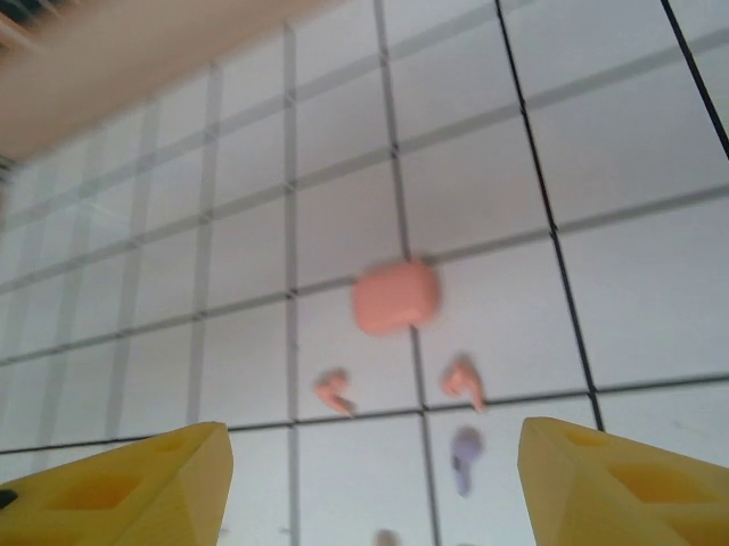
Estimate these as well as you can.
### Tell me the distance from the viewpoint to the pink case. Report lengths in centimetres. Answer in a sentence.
The camera depth at the pink case is 29.7 centimetres.

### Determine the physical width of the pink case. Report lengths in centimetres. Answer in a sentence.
To grasp the pink case, the gripper must open about 4.2 centimetres.

